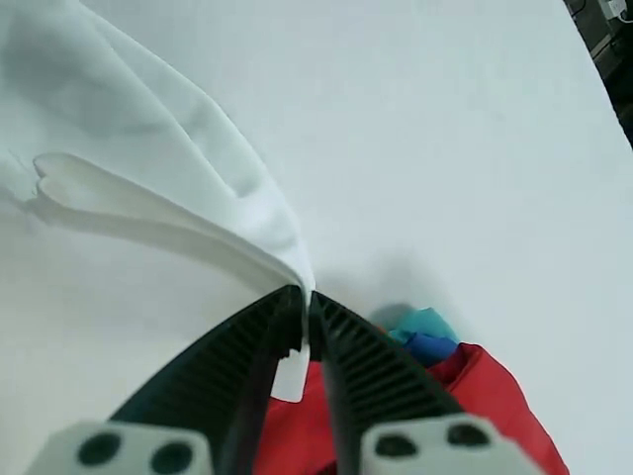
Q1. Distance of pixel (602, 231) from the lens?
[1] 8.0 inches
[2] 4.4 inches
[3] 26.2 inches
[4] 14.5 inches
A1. [4] 14.5 inches

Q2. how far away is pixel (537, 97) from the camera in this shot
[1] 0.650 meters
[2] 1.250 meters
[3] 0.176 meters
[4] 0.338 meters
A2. [4] 0.338 meters

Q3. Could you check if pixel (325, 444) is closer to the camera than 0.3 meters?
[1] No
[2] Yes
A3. [2] Yes

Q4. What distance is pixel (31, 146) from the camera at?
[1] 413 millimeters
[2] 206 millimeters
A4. [2] 206 millimeters

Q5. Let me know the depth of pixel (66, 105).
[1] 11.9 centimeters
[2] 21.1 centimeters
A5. [2] 21.1 centimeters

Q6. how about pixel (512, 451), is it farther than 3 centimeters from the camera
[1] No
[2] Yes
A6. [2] Yes

